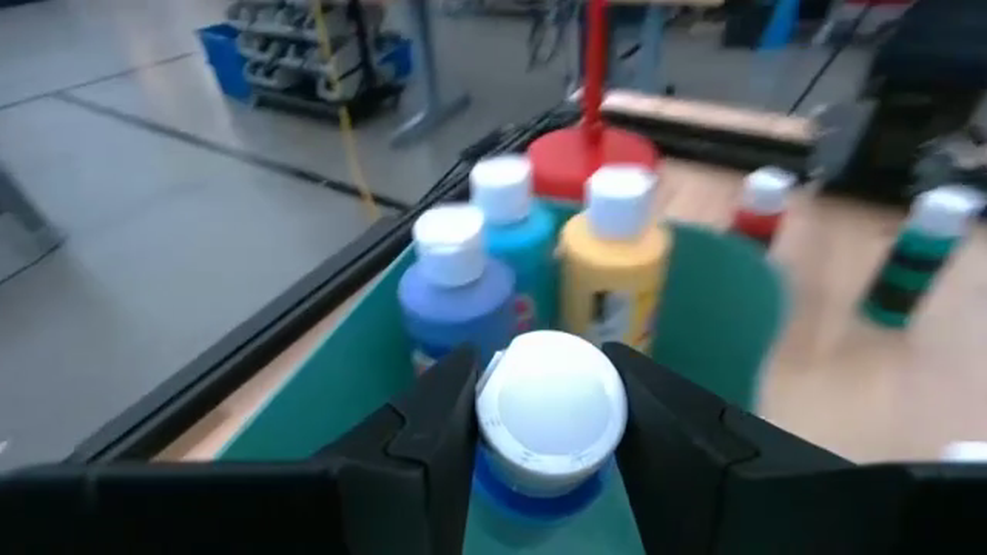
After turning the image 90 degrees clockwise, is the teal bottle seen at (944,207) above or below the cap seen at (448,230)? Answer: below
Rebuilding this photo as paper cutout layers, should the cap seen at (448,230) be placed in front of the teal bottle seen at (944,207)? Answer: yes
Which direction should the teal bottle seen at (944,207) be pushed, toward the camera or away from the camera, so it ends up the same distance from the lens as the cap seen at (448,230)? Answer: toward the camera
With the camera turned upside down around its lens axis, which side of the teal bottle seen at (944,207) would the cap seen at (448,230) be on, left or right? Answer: right
